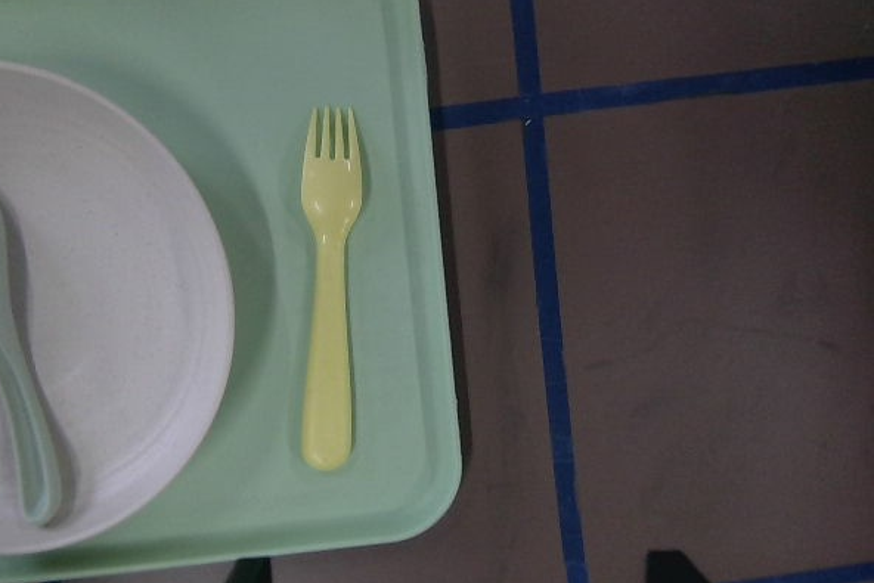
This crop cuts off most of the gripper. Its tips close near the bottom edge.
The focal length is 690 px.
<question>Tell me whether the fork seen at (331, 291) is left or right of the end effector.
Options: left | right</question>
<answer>left</answer>
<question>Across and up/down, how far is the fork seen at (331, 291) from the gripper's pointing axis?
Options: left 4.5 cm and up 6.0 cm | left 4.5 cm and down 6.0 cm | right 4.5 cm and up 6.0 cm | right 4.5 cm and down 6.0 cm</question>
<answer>left 4.5 cm and up 6.0 cm</answer>
